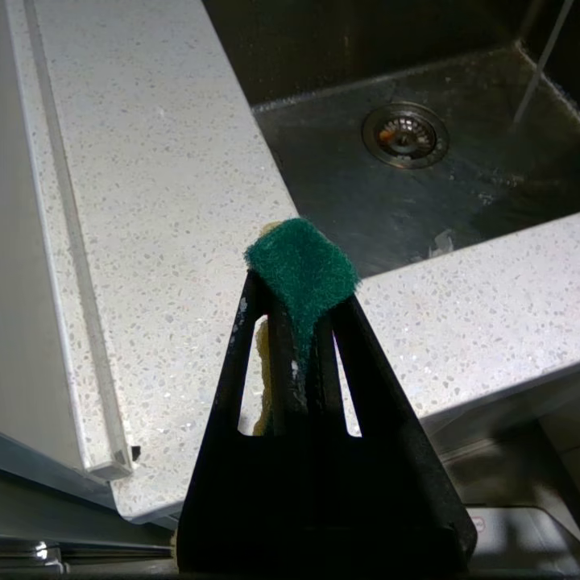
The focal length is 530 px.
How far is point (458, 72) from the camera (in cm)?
76.4
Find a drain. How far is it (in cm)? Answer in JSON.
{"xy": [403, 130], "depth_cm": 72.1}
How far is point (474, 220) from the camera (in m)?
0.65
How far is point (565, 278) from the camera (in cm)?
34.7
